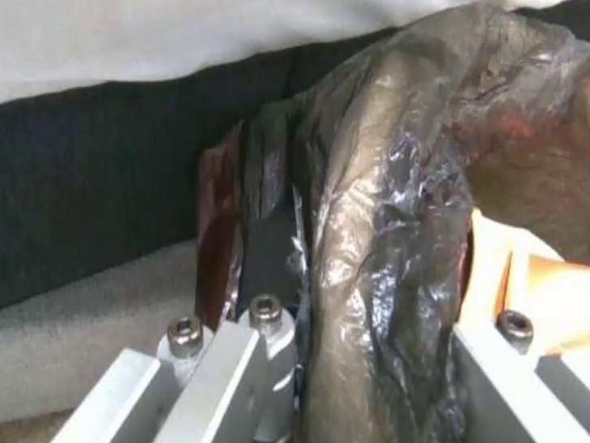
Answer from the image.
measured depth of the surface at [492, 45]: 6 in
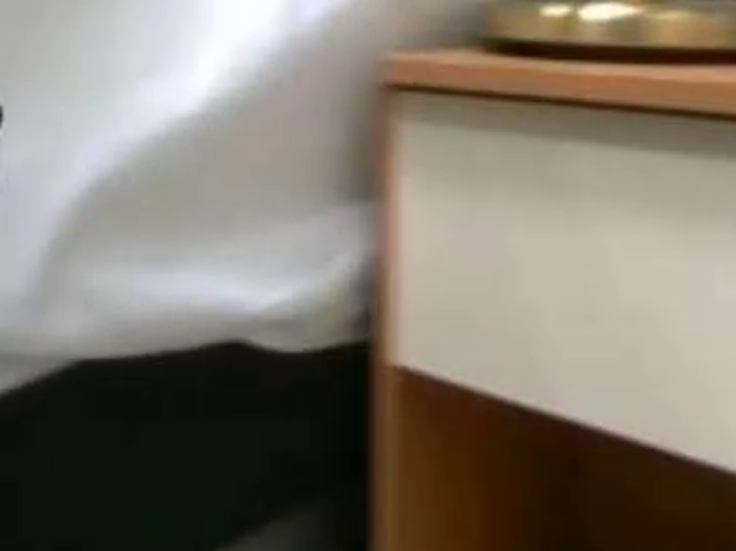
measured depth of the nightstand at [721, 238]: 19 in
